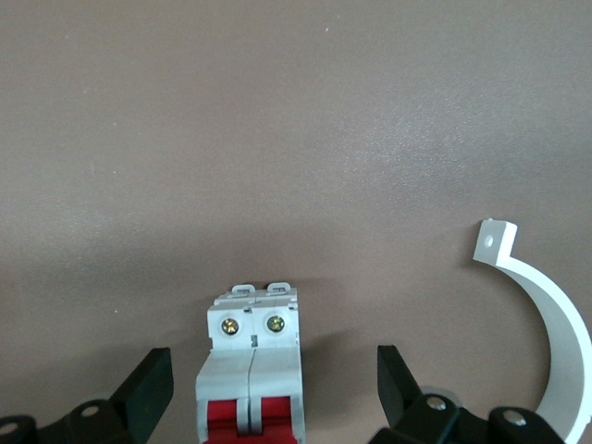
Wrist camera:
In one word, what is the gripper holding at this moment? Nothing
What distance lies between the circuit breaker at (251, 371) and the tips of the gripper? Use m. 0.041
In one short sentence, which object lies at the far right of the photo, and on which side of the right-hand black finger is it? A white curved piece lies to the right of the right-hand black finger.
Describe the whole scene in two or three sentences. A white circuit breaker with red switches sits on a plain greyish-brown surface, between two black gripper fingers at the bottom of the view. A white curved piece with a small hole in its end tab lies at the right. The upper part of the surface is mostly empty.
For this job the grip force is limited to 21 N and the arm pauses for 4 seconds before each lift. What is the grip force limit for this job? 21 N
